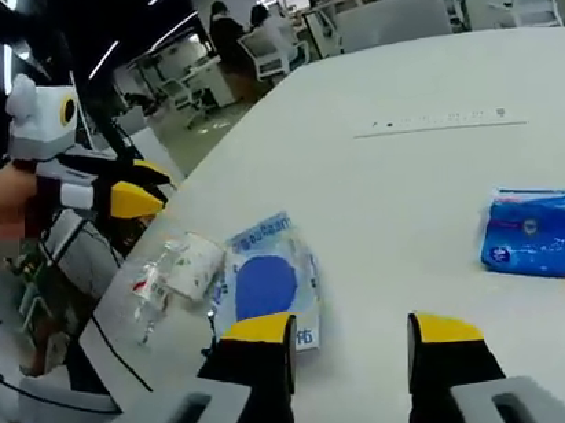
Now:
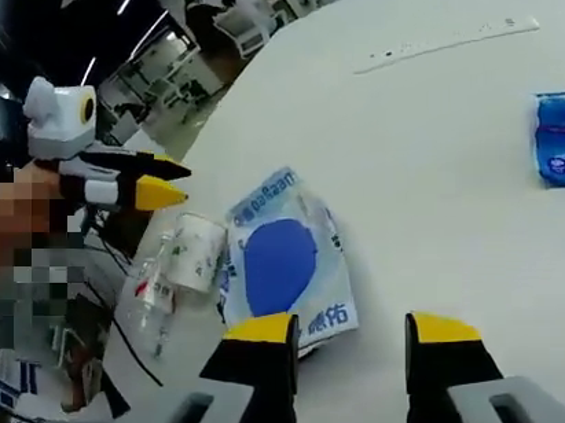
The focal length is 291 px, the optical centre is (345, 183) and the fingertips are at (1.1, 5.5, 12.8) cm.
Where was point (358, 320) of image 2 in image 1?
[320, 344]
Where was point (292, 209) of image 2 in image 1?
[282, 249]
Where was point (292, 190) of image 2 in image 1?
[285, 233]
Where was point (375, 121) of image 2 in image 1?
[364, 188]
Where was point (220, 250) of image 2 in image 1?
[217, 269]
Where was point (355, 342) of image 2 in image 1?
[316, 363]
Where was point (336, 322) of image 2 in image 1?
[303, 341]
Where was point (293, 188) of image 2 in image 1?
[286, 232]
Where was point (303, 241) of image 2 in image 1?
[287, 276]
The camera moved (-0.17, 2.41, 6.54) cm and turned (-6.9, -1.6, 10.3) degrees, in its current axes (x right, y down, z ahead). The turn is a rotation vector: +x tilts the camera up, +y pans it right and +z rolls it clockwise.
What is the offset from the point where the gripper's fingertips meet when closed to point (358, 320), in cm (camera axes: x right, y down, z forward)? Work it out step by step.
In image 1: (320, 344)
Lens distortion: too large to triangulate
Estimated depth ≈ 19.6 cm
Right of the camera ≈ 1.0 cm
Down from the camera ≈ 10.1 cm
Offset = (right, down, depth) − fingertips = (1.0, 10.1, 19.6) − (1.1, 5.5, 12.8) = (-0.1, 4.6, 6.8) cm
Between the fingers? no
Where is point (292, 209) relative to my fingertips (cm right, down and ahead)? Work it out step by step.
In image 1: (282, 249)
Lens distortion: too large to triangulate
Estimated depth ≈ 28.7 cm
Right of the camera ≈ -5.4 cm
Down from the camera ≈ 2.6 cm
Offset = (right, down, depth) − fingertips = (-5.4, 2.6, 28.7) − (1.1, 5.5, 12.8) = (-6.5, -2.9, 15.9) cm
Between the fingers? no
